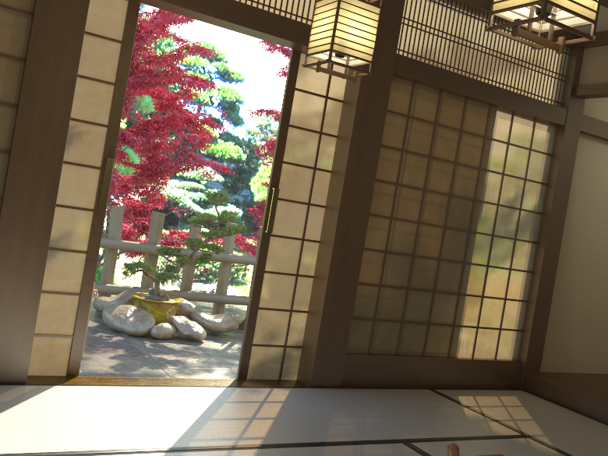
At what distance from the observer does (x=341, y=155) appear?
4.74m

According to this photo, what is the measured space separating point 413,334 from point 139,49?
3.51 m

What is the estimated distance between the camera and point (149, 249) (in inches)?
269

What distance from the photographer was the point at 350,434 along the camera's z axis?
382 cm

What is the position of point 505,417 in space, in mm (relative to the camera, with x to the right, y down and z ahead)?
(1380, 1297, 4703)

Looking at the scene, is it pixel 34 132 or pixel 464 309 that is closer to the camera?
pixel 34 132

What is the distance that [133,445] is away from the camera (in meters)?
3.19

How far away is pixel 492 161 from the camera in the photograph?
5418 mm

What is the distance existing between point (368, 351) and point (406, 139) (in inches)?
61.5

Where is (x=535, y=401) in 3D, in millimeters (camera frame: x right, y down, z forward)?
(1792, 1348, 5312)

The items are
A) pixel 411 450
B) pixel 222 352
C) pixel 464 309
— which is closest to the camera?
pixel 411 450

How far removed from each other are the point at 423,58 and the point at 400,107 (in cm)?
42

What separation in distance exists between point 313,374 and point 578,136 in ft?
9.98

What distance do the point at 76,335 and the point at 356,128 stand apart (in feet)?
7.23

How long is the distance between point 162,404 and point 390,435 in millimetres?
1279

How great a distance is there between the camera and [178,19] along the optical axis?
6141 millimetres

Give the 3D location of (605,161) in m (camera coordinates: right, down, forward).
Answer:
(2.68, -0.59, 6.03)

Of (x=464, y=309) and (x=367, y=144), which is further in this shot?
(x=464, y=309)

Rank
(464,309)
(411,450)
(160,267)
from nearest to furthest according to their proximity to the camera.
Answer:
(411,450), (464,309), (160,267)

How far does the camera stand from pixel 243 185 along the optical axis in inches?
435

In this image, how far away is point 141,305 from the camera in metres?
6.27

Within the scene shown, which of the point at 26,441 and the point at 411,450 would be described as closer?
the point at 26,441

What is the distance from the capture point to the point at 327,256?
473 centimetres
